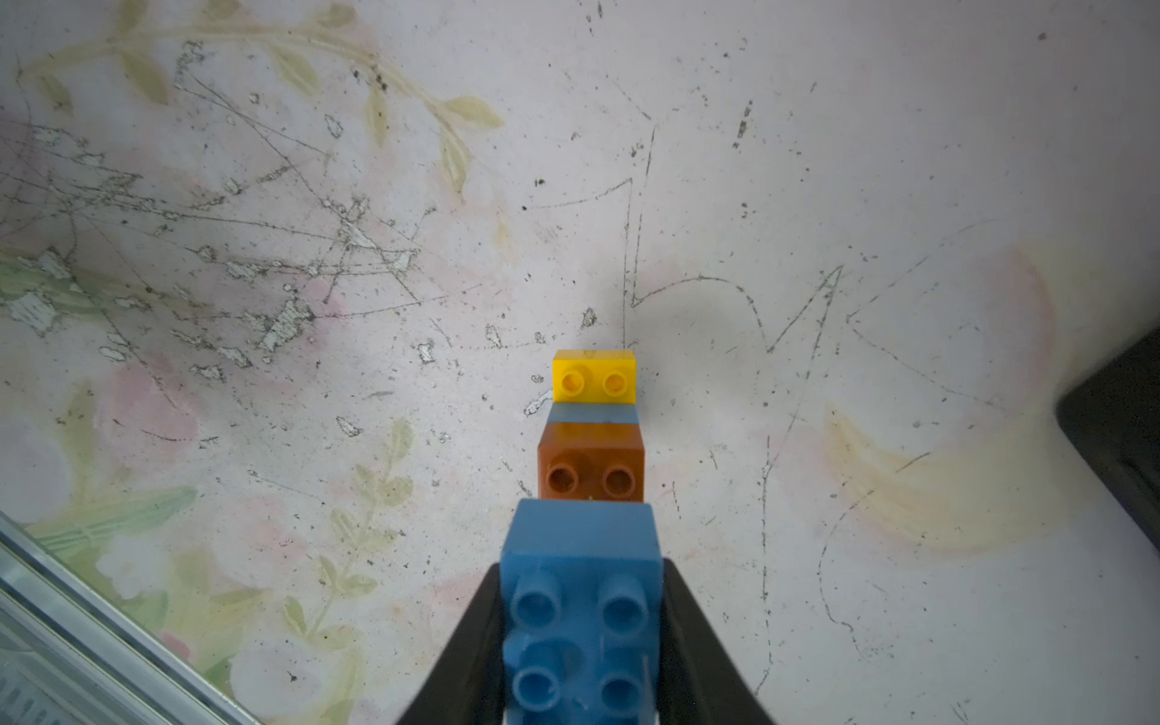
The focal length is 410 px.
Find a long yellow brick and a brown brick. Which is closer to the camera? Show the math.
Long yellow brick: pixel (594, 377), depth ≈ 15.4 cm
Brown brick: pixel (591, 469), depth ≈ 12.0 cm
Comparison: 12.0 < 15.4
Closer to the camera: brown brick
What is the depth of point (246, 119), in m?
0.201
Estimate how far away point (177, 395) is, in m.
0.232
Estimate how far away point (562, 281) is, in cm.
20.6
